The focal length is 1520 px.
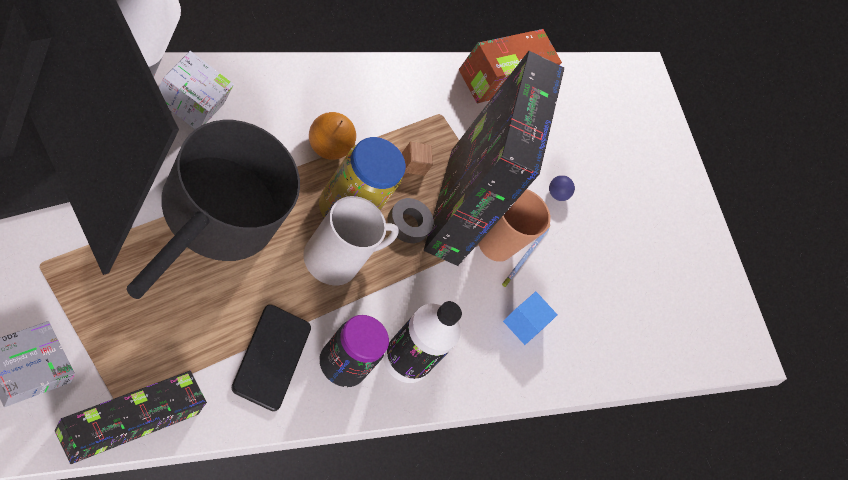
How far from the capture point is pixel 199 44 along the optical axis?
3.413 metres

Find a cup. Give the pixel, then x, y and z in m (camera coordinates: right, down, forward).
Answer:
[517,227], at (0.139, -0.019, 2.252)

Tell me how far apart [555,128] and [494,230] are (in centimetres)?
30.2

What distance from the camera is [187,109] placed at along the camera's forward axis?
2125 millimetres

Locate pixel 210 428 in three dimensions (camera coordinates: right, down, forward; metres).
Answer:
(-0.273, 0.241, 1.938)

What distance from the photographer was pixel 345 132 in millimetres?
2170

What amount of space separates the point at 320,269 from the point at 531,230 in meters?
0.335

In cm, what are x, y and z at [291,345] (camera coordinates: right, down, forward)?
(-17.7, 14.1, 203.2)

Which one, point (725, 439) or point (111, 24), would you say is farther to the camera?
point (725, 439)

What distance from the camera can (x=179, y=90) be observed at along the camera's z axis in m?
2.105

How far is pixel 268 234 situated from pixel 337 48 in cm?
159.3

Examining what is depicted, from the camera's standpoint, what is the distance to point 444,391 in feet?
6.899

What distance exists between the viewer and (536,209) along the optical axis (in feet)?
7.265

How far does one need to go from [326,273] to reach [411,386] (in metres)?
0.194

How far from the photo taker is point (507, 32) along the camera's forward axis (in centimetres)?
380.8

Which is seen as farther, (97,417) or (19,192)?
(19,192)

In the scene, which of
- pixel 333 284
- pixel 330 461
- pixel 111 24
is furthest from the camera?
pixel 330 461

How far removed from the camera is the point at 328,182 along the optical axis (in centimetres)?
214.9
